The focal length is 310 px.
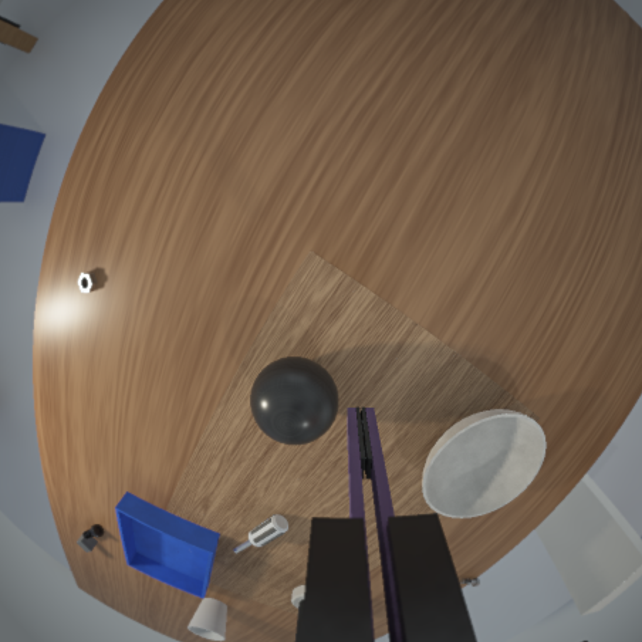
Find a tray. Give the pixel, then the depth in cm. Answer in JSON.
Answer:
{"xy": [165, 550], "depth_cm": 36.7}

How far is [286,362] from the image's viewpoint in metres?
0.23

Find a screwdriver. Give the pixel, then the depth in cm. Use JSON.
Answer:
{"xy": [266, 531], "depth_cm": 30.4}

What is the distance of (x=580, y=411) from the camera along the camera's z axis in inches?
10.61

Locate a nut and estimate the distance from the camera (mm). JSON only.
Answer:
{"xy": [85, 284], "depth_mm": 267}

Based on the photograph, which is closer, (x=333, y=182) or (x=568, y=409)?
(x=333, y=182)

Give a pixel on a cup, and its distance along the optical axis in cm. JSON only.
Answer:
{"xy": [209, 619], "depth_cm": 35.6}

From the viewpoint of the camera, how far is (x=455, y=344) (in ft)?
0.86

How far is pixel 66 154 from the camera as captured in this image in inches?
42.71

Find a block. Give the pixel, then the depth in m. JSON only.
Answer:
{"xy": [87, 543], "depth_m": 0.375}

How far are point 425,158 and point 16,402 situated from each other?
279.6 cm

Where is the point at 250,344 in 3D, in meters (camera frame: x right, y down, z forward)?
(-0.063, 0.020, 0.273)

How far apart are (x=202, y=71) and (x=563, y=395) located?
1.626ft

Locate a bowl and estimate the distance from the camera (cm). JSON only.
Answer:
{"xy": [483, 463], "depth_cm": 28.6}

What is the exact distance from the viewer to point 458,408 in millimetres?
276

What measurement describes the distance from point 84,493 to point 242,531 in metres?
0.29

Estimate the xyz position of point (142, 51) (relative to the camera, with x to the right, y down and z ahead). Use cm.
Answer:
(-19.2, -28.5, 20.6)

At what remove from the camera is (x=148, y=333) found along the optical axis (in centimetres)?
27.7

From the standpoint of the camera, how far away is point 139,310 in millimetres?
272

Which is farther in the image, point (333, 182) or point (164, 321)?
point (164, 321)

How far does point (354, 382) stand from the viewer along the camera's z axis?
0.903 ft

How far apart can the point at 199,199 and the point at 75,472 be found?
17.70 inches
